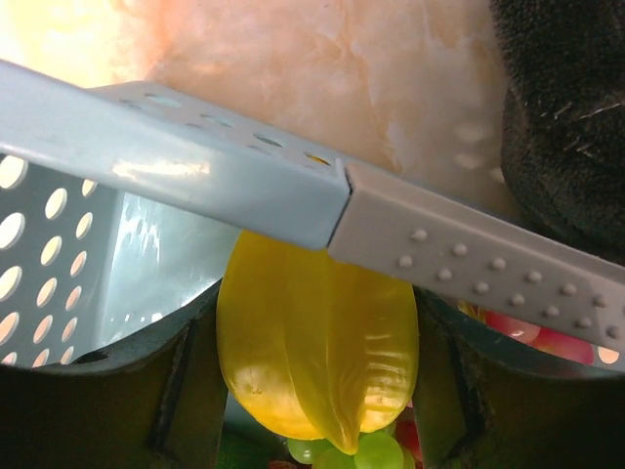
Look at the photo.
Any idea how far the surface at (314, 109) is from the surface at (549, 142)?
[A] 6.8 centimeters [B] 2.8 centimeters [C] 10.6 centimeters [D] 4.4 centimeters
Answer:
A
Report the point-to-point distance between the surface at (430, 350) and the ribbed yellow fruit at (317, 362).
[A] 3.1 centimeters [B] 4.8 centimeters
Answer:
A
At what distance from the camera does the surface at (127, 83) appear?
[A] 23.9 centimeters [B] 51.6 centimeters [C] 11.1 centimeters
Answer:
C
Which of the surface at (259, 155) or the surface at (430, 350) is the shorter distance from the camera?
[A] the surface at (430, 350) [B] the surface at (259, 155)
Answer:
B
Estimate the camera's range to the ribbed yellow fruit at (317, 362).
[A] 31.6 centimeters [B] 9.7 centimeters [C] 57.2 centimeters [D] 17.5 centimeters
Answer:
B
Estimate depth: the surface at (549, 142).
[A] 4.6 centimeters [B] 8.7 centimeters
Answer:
B
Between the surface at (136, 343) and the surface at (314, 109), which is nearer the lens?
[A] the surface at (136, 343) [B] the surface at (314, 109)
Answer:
A
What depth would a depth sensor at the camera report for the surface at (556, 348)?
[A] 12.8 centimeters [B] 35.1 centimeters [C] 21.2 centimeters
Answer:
A
